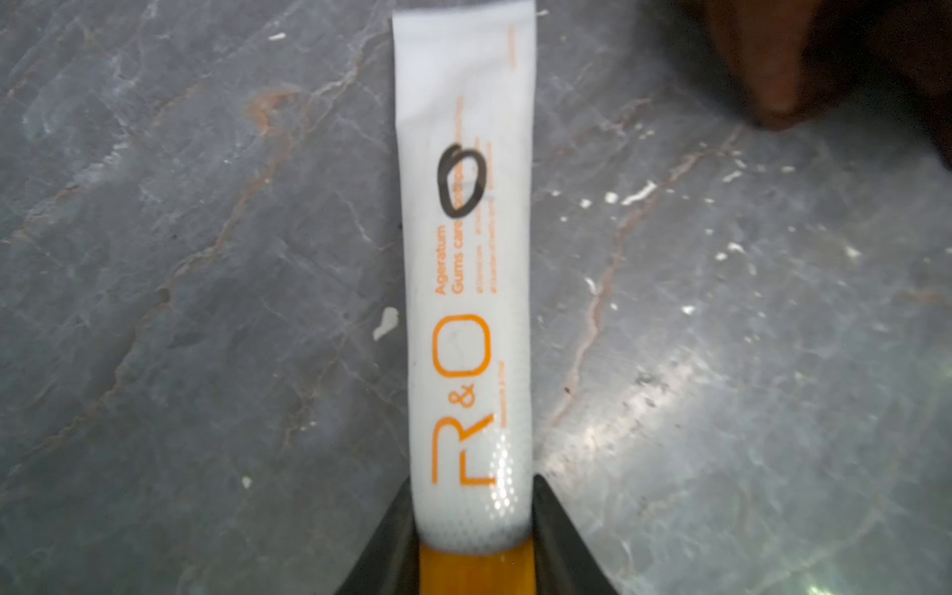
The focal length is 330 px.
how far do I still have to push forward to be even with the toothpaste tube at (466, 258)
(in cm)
About 1.9 cm along the axis.
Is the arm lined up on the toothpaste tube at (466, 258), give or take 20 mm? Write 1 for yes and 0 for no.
0
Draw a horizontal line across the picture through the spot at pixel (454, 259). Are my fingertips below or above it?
The fingertips appear below the spot at pixel (454, 259) in the picture.
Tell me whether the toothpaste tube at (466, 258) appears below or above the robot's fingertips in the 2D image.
In the 2D image, the toothpaste tube at (466, 258) is above the robot's fingertips.
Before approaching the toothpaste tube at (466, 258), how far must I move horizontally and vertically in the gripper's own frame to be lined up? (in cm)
It's 0.2 cm to the left and 5.8 cm up.
